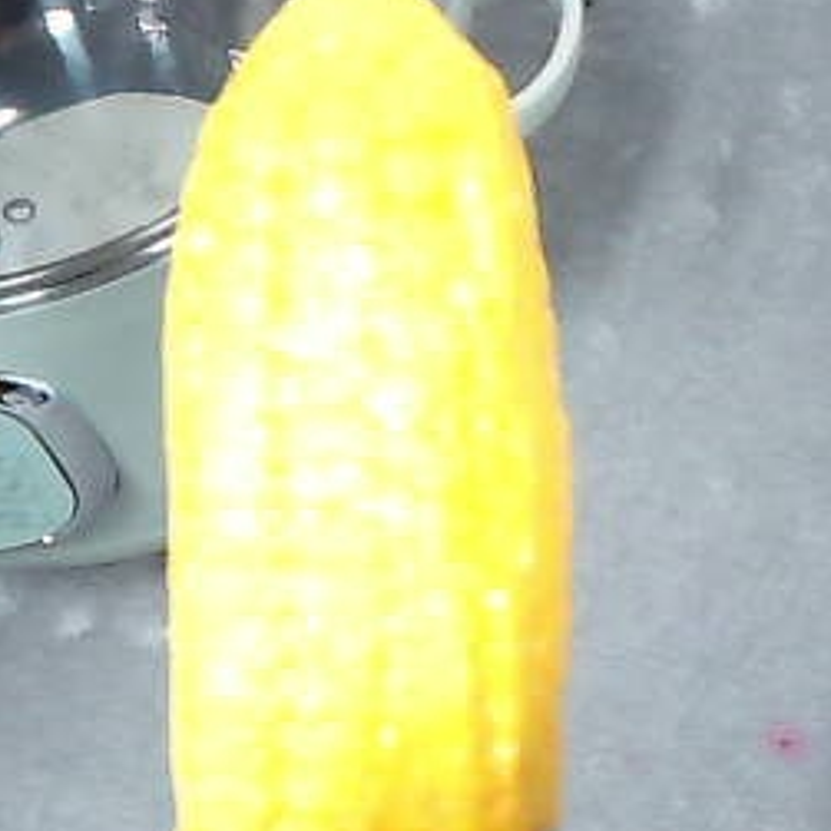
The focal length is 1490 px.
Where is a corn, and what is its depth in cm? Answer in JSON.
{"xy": [365, 418], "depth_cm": 11.5}
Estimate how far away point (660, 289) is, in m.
0.459
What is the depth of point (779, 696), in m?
0.401
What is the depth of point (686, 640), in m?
0.411
